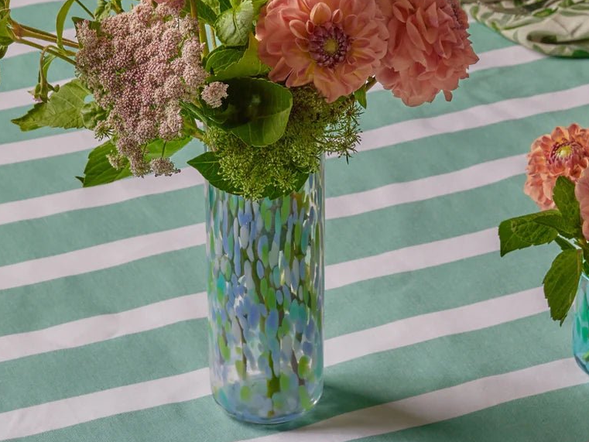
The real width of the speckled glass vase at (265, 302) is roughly 8 cm.
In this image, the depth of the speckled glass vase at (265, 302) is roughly 143 cm.
